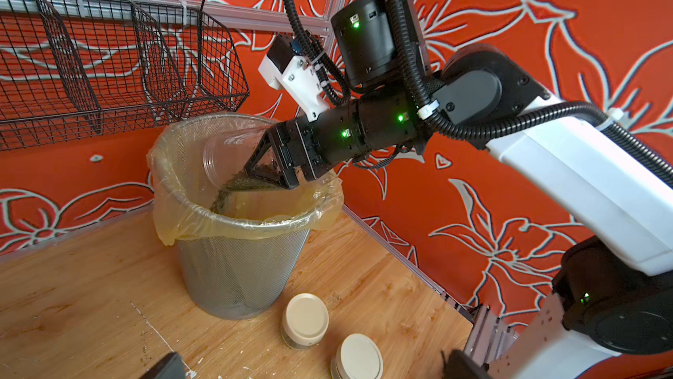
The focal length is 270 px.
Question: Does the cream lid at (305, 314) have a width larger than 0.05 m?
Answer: Yes

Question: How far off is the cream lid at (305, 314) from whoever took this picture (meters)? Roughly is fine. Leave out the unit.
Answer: 0.48

